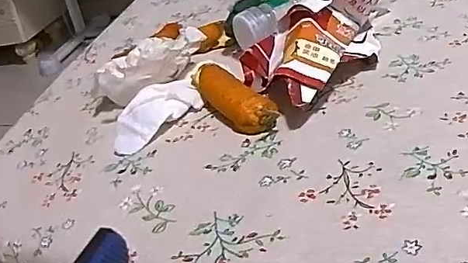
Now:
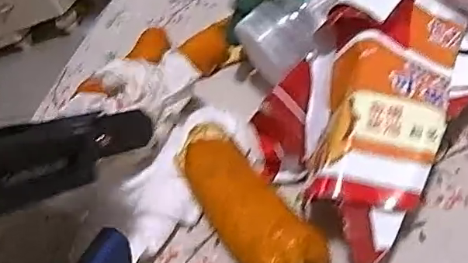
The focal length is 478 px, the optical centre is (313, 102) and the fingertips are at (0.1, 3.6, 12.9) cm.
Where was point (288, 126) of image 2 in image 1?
[259, 61]
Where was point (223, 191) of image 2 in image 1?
[221, 84]
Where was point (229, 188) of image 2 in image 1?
[225, 84]
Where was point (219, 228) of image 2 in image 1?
[215, 107]
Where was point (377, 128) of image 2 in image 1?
[307, 53]
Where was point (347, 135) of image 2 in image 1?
[293, 53]
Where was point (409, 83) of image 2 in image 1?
[323, 41]
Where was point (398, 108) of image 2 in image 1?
[318, 48]
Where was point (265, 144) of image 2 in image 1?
[246, 70]
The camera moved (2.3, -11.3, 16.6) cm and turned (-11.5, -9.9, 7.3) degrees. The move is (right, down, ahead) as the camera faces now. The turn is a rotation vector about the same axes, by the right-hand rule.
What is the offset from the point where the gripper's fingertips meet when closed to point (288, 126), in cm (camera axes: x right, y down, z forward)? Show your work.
Same point in image 1: (259, 61)
Lens distortion: small
With the camera's turn undone = (259, 61) rotated by (11.5, 9.9, -7.3) degrees = (330, -36)
Shift in y = -36 - 126 = -162 px
Pixels from centre = -36 - 102 = -138 px
Depth = (focal length * move down - pixels from centre * move ahead) / shift = (478 * (-11.3) - (-138) * 16.6) / (-162) = (-5401.4 - (-2290.8)) / (-162) = -3110.6 / (-162) = 19.2 cm
Right of the camera = (x - centre x) * depth / focal length = (288 - 313) * 19.2 / 478 = -1.0 cm
Down from the camera = (y - centre y) * depth / focal length = (126 - 102) * 19.2 / 478 = 1.0 cm
From the fingertips = (right, down, depth) - fingertips = (-1.0, 1.0, 19.2) - (0.1, 3.6, 12.9) = (-1.1, -2.6, 6.3) cm
Between the fingers? no
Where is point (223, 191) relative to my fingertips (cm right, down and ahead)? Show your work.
Same point in image 1: (221, 84)
Lens distortion: small
With the camera's turn undone = (221, 84) rotated by (11.5, 9.9, -7.3) degrees = (296, -6)
Shift in y = -6 - 191 = -197 px
Pixels from centre = -6 - 102 = -108 px
Depth = (focal length * move down - pixels from centre * move ahead) / shift = (478 * (-11.3) - (-108) * 16.6) / (-197) = (-5401.4 - (-1792.8)) / (-197) = -3608.6 / (-197) = 18.3 cm
Right of the camera ~ -3.6 cm
Down from the camera ~ 3.5 cm
From the fingertips = (right, down, depth) - fingertips = (-3.6, 3.5, 18.3) - (0.1, 3.6, 12.9) = (-3.7, -0.1, 5.4) cm
Between the fingers? no
